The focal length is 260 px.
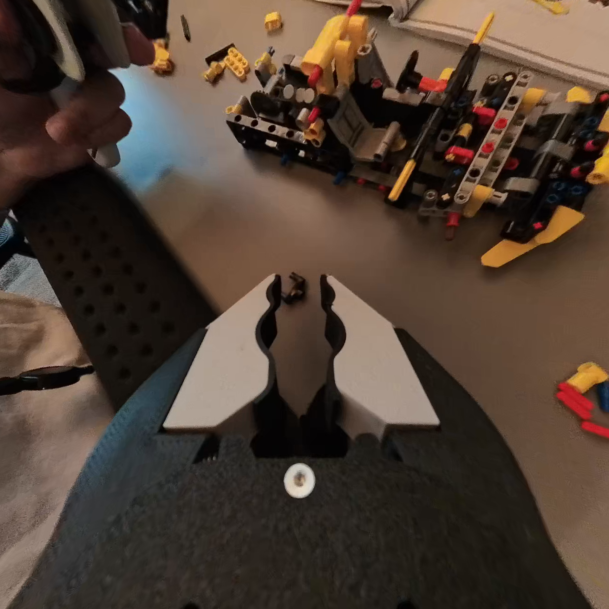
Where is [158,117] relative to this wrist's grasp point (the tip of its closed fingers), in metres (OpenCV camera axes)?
(-0.144, -0.172, 0.102)

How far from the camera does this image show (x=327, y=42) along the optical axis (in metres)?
0.137

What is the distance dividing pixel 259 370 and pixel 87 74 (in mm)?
244

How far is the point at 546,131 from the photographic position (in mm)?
145

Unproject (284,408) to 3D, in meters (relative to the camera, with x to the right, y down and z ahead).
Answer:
(-0.013, 0.068, 0.167)

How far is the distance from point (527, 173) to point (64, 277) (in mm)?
337

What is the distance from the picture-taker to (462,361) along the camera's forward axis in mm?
152

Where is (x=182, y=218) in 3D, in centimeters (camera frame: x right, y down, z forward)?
(-10.7, -7.6, 22.4)

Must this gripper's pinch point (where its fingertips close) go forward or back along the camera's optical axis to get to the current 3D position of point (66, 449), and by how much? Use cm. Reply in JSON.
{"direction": "forward", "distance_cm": 2.6}

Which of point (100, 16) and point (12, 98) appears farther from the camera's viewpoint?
point (12, 98)

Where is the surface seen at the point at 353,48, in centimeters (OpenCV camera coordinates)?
(2.6, -13.7, 13.7)

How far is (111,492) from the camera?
51 mm

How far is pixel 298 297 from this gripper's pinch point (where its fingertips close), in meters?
0.033

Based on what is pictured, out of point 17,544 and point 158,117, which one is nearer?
point 17,544

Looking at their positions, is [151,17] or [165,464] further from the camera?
[151,17]

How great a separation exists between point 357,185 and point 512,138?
0.302ft

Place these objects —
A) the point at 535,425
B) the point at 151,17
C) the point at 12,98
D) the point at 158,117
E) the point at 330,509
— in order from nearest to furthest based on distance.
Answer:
the point at 330,509 < the point at 151,17 < the point at 535,425 < the point at 12,98 < the point at 158,117

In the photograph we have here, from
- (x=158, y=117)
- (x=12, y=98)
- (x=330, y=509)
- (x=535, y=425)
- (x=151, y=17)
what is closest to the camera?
(x=330, y=509)

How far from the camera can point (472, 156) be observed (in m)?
0.146

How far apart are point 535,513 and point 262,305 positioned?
93mm

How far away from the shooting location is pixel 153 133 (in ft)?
0.827

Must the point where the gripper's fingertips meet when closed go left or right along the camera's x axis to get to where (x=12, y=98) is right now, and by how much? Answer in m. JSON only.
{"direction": "left", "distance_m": 0.191}

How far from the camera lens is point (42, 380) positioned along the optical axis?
0.559 feet

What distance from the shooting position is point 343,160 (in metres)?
0.173

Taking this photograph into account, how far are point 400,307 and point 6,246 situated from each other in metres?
0.465

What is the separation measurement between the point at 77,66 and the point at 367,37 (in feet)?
0.536

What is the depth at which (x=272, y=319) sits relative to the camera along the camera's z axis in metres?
0.104
